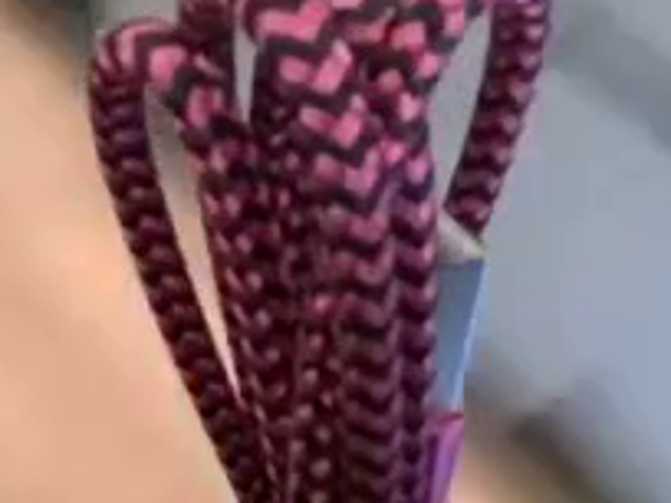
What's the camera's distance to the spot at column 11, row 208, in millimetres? 573 millimetres, roughly.
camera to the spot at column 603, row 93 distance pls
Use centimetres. I'd say 201.8 centimetres.
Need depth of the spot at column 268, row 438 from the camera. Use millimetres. About 84 millimetres.
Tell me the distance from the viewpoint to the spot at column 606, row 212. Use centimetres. It's 183.3 centimetres away.
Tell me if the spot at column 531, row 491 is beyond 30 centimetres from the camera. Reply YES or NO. YES
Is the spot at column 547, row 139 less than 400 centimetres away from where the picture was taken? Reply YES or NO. YES
